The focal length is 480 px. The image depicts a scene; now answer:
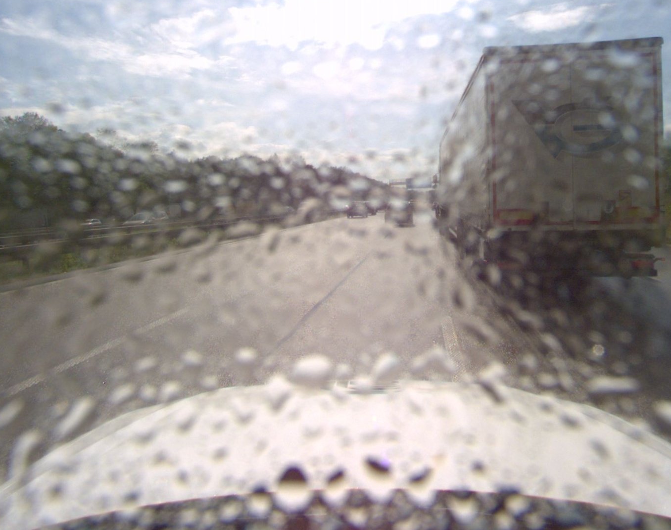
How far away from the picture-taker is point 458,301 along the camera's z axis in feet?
23.7

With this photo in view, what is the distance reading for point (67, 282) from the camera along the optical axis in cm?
995

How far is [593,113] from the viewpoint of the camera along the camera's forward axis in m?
6.62

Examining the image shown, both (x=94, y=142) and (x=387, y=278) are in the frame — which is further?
(x=94, y=142)

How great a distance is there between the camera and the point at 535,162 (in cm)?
686

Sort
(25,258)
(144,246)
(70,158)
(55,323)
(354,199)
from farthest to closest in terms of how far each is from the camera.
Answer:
(70,158) > (354,199) > (144,246) > (25,258) > (55,323)

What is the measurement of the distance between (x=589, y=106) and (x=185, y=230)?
1482 cm

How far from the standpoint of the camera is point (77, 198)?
5791 cm

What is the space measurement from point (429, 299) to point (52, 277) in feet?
28.0

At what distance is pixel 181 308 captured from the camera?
23.6 feet

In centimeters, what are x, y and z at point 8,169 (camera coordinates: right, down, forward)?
(-3132, -913, 4655)

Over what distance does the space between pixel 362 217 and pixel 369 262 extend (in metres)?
35.0

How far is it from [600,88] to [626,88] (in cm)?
35

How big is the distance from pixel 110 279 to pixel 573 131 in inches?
364

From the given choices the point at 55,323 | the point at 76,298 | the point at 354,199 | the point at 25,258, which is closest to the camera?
the point at 55,323

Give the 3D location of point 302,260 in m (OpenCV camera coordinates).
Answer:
(-0.85, -0.17, 13.08)

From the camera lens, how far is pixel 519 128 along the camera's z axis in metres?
6.83

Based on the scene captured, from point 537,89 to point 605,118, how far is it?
1.05m

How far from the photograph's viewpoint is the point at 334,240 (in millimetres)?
19205

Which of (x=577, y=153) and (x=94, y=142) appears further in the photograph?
(x=94, y=142)

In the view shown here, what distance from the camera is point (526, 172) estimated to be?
714 centimetres

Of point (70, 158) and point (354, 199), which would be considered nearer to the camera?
point (354, 199)

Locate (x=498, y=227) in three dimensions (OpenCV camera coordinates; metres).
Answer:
(2.48, -0.57, 7.16)
